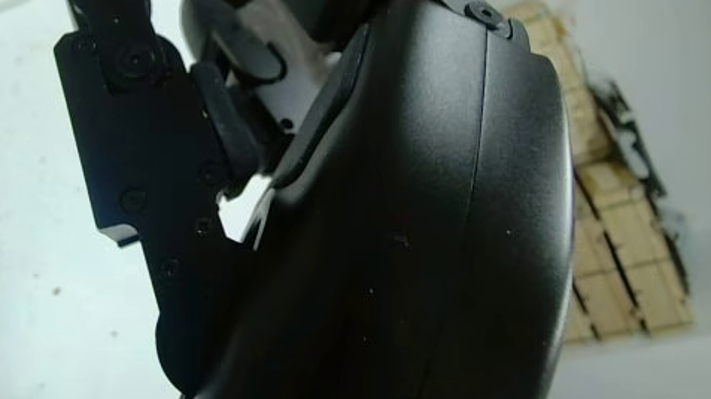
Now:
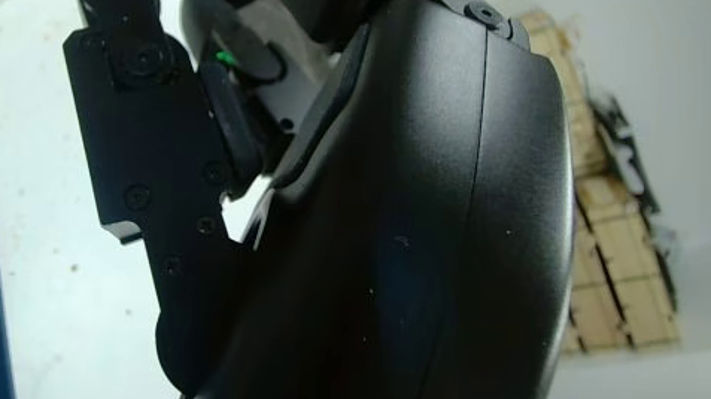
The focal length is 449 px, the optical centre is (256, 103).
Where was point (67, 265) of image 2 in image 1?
[49, 289]
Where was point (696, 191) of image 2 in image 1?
[702, 172]
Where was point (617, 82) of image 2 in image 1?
[617, 69]
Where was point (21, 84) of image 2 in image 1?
out of view
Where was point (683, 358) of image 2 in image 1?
[697, 340]
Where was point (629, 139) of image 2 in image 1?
[631, 123]
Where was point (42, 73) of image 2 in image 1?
[17, 96]
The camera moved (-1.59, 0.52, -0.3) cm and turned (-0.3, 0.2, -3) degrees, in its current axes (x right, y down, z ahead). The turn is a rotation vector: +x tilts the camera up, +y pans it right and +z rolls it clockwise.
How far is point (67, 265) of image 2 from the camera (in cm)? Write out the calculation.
Same point in image 1: (49, 289)
Lens distortion: small
With the camera's turn undone = (49, 289) rotated by (0.3, -0.2, 3) degrees = (38, 275)
Disparity in x = 38 - 67 = -29 px
Pixels from centre = 38 - 256 = -218 px
Depth = (focal length · move right - pixels from centre · move ahead) / disparity = (449 · (-1.59) - (-218) · (-0.3)) / (-29) = (-713.91 - 65.4) / (-29) = -779.31 / (-29) = 26.9 cm
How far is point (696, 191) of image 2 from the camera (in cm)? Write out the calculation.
Same point in image 1: (702, 172)
Lens distortion: too large to triangulate
Depth ≈ 273.0 cm
